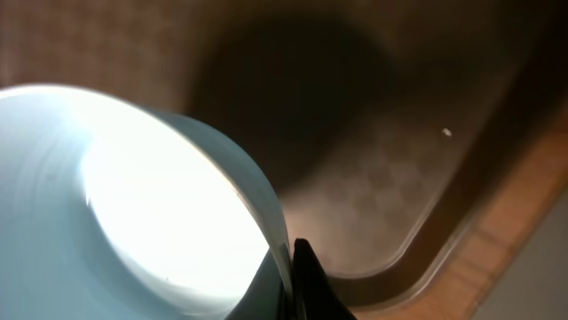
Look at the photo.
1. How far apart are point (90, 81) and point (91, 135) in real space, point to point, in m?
roughly 0.077 m
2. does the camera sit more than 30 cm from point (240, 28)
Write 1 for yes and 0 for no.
0
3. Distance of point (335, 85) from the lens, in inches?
roughly 5.6 in
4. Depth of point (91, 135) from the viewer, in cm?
roughly 11.5 cm
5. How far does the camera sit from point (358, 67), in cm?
roughly 13.6 cm
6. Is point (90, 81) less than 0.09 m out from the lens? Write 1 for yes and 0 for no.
0
